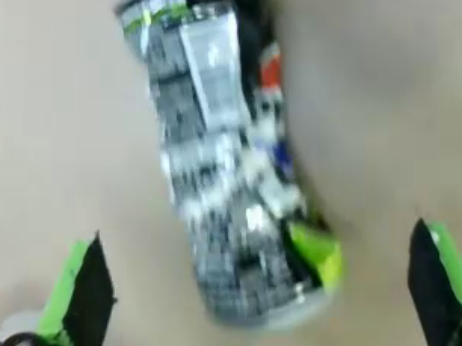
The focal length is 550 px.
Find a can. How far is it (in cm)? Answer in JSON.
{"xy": [266, 257], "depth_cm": 16.5}
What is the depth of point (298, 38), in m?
0.20
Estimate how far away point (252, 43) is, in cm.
16.7
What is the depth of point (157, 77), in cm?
16.4
